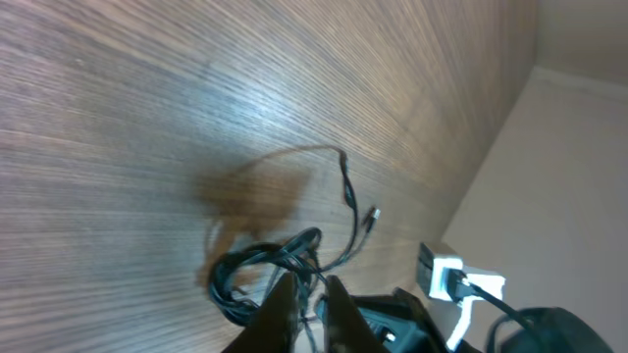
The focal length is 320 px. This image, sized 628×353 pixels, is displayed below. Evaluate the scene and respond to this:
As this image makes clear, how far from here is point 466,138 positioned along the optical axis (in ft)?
2.009

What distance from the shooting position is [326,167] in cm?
29.7

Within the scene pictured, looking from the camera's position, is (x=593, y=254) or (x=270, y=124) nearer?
(x=270, y=124)

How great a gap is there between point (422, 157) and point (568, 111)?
1.756 ft

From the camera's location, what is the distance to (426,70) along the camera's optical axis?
14.22 inches

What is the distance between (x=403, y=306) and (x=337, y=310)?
23.5 centimetres

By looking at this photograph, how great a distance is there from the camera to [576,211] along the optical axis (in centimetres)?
71.5

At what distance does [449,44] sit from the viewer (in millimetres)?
379

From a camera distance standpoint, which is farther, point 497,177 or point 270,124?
point 497,177

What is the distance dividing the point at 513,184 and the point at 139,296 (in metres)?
0.849

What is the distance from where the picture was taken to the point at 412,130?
0.407 metres

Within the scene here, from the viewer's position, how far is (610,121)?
704 mm

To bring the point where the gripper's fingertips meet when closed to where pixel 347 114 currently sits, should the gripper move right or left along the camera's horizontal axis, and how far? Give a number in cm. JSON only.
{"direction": "right", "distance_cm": 3.1}

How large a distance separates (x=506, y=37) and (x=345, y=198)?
16.67 inches

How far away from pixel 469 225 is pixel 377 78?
26.71 inches

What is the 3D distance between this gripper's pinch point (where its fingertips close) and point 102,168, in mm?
123

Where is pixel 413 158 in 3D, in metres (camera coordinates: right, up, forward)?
(0.141, 0.027, 0.453)

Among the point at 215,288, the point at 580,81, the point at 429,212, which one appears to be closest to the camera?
the point at 215,288

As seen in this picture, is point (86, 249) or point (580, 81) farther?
point (580, 81)

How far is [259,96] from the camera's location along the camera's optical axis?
8.04 inches

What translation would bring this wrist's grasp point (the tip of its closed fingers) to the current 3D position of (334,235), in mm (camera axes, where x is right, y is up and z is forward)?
(24, -35, 278)

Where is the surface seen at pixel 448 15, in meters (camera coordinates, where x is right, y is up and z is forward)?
(0.147, 0.178, 0.346)

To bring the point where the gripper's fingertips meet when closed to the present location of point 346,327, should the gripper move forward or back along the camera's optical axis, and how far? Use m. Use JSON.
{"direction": "back", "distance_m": 0.033}

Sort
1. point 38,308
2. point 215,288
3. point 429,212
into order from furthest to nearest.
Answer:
point 429,212
point 215,288
point 38,308

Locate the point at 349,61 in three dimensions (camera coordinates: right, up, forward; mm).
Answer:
(28, 93, 255)

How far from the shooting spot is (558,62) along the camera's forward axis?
729mm

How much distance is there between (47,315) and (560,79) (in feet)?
3.275
